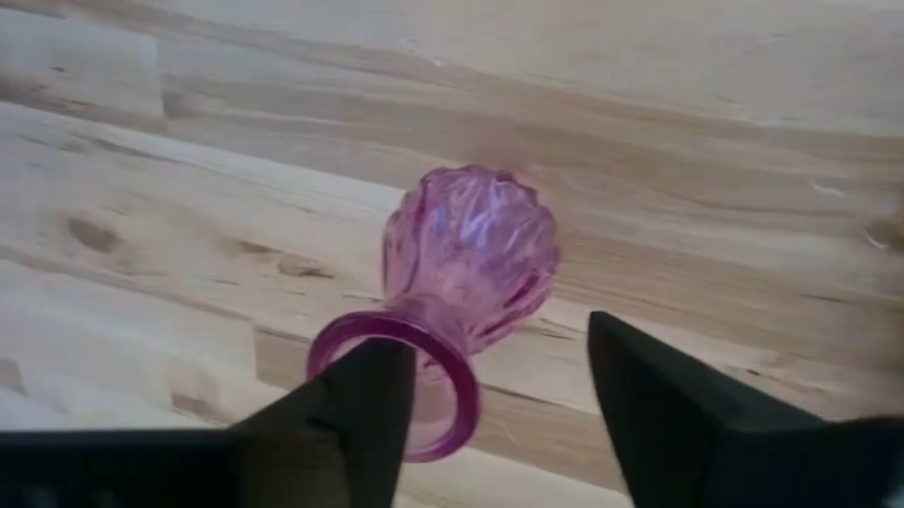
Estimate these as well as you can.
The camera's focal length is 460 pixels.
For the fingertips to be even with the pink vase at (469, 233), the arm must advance 1.0 in.
